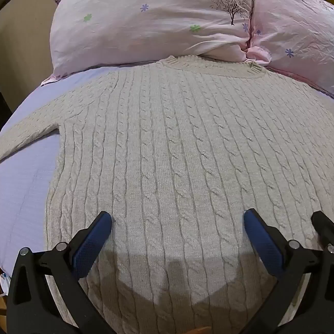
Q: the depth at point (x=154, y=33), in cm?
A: 23.2 cm
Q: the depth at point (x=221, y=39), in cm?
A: 23.5 cm
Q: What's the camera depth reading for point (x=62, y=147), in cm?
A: 14.6 cm
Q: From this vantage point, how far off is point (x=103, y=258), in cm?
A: 9.2 cm
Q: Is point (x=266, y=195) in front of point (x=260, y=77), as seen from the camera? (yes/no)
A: yes
